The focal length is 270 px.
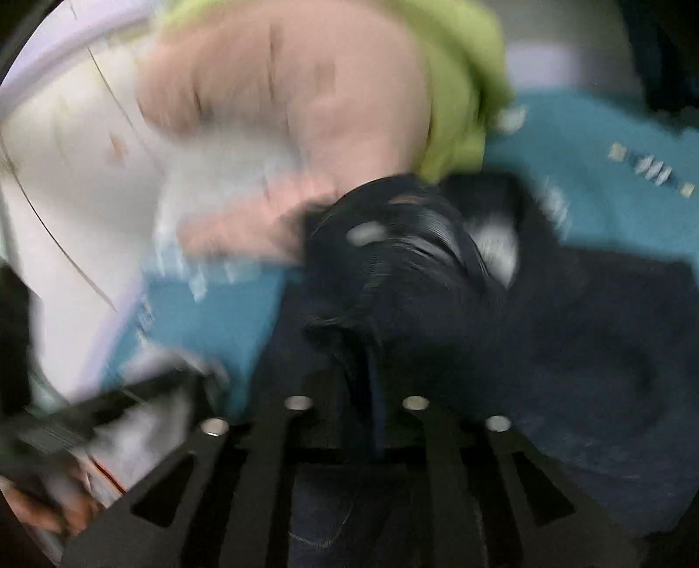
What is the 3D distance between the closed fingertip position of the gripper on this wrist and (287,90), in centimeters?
28.0

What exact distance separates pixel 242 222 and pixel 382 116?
259mm

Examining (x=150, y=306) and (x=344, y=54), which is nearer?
(x=344, y=54)

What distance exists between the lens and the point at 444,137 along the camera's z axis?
0.298 meters

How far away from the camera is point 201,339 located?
37.9 centimetres

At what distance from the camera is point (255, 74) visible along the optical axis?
0.752 feet

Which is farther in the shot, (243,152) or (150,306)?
(150,306)

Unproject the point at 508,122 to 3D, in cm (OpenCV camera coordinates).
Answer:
(32.4, -33.2, 40.3)

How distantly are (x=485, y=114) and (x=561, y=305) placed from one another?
0.371 meters

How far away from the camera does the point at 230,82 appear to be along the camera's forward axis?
24.8cm

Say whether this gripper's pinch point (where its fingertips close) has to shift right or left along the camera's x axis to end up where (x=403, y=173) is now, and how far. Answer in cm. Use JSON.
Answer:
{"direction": "right", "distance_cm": 6.0}

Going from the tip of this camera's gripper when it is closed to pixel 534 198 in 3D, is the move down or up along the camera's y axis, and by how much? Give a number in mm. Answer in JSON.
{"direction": "up", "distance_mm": 133}

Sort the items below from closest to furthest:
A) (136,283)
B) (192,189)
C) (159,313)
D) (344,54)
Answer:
(344,54), (192,189), (159,313), (136,283)

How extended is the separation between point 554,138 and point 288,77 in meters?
0.436

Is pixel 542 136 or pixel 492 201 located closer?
pixel 492 201

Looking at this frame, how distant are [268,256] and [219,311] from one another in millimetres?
123

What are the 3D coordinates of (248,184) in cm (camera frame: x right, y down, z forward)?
(-14.6, -14.8, 35.6)

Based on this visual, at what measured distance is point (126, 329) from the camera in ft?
1.766

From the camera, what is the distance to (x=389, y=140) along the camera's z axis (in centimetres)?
24.9

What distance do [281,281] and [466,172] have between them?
0.286m

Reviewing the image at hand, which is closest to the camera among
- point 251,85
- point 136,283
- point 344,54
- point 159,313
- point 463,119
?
point 344,54

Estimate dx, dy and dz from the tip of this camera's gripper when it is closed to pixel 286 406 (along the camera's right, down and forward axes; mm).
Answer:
(-21, 2, -51)

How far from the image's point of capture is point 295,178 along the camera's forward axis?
1.055 ft

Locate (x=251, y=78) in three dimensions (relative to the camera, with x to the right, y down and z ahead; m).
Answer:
(-0.115, -0.245, 0.235)

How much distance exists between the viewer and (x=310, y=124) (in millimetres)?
255

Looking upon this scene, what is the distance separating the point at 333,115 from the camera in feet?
0.773

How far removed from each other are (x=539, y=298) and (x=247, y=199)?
1.254ft
